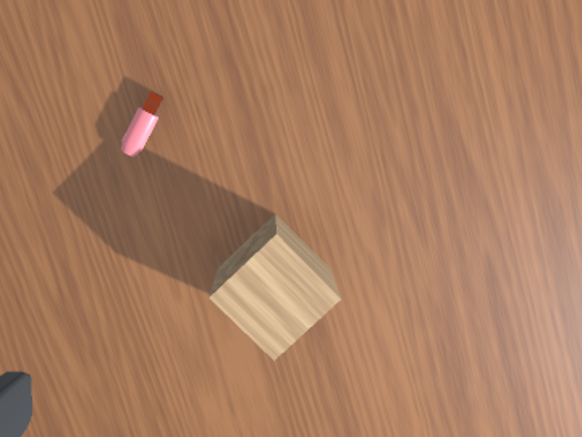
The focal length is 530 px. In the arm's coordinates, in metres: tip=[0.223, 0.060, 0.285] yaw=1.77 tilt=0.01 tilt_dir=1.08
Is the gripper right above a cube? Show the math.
Cube: pixel (274, 287)
Spot straight below the gripper: (282, 182)
Error right in the image: about -0.004 m
Error up in the image: about -0.052 m
Image right, in the arm's axes = (cos(yaw), sin(yaw)) = (cos(1.77), sin(1.77)) = (-0.198, 0.980)
Image up, in the arm's axes = (-sin(yaw), cos(yaw)) = (-0.980, -0.198)
Move = error right * image right + error up * image up = -0.004 * (-0.198, 0.980) + (-0.052) * (-0.980, -0.198) = (0.052, 0.006) m
Goal = tip + move = (0.223, 0.060) + (0.052, 0.006) = (0.275, 0.066) m
Distance to move = sqrt(0.052^2 + 0.006^2) = 0.052 m
Lined up (within 0.02 m)? 0.052 >= 0.02, so no
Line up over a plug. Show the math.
Plug: pixel (141, 125)
Spot straight below the gripper: (282, 182)
Error right in the image: about -0.088 m
Error up in the image: about 0.034 m
Image right, in the arm's axes = (cos(yaw), sin(yaw)) = (cos(1.77), sin(1.77)) = (-0.198, 0.980)
Image up, in the arm's axes = (-sin(yaw), cos(yaw)) = (-0.980, -0.198)
Move = error right * image right + error up * image up = -0.088 * (-0.198, 0.980) + 0.034 * (-0.980, -0.198) = (-0.016, -0.093) m
Goal = tip + move = (0.223, 0.060) + (-0.016, -0.093) = (0.207, -0.033) m
Distance to move = sqrt((-0.016)^2 + (-0.093)^2) = 0.094 m
Lined up before moving (within 0.02 m)? 0.094 >= 0.02, so no
